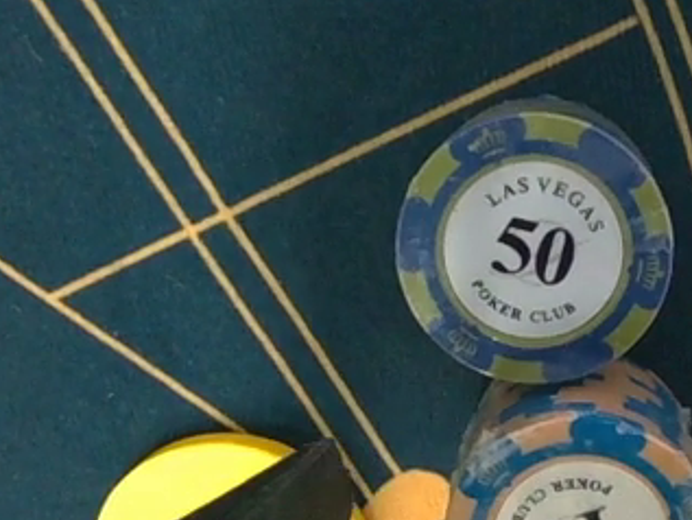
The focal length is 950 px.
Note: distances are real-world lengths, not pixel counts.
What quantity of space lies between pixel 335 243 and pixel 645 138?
0.05 m

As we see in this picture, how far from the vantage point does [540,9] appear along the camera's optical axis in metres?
0.15

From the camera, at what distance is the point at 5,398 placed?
184 millimetres

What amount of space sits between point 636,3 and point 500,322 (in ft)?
0.18

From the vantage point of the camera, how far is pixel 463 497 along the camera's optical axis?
135 millimetres

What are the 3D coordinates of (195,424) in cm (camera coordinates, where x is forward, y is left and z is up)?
(17.8, 2.6, -3.0)

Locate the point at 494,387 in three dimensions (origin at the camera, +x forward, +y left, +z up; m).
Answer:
(0.157, -0.025, -0.021)

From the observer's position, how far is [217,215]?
168mm

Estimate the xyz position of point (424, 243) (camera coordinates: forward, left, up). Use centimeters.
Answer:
(13.7, -1.2, 0.2)

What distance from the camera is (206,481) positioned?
0.569 ft

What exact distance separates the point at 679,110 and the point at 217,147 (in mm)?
75

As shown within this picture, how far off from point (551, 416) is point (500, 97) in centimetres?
5.3

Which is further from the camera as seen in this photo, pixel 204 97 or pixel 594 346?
pixel 204 97

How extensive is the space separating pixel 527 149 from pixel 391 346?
0.05 metres

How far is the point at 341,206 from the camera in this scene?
163 mm

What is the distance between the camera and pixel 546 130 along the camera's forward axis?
0.13 m

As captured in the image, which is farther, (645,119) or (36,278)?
(36,278)

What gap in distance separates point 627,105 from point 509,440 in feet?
0.19

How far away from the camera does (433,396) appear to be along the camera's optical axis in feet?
0.55

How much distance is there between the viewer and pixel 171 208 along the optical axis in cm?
16.9
